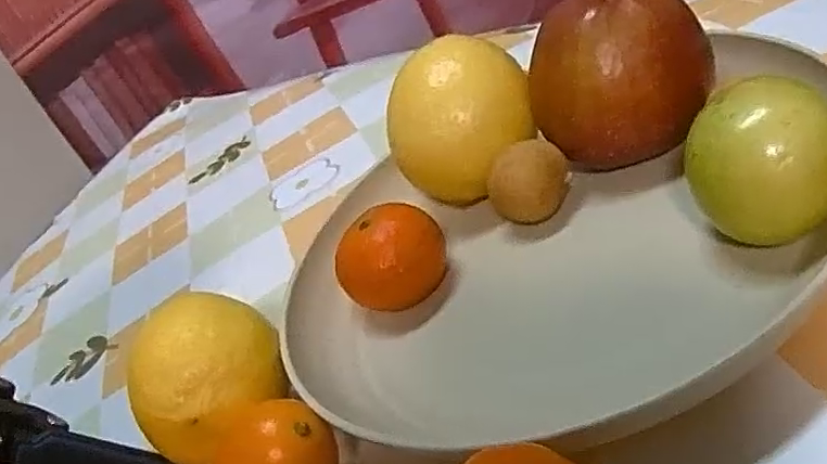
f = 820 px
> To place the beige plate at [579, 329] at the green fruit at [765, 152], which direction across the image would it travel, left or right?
Right.
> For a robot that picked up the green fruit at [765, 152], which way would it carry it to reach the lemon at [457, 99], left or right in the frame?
Left.
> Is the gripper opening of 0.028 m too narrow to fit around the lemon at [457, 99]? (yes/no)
Yes.
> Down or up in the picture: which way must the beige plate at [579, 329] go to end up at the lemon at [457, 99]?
Up.
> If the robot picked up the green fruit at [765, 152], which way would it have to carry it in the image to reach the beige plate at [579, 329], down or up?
Down.
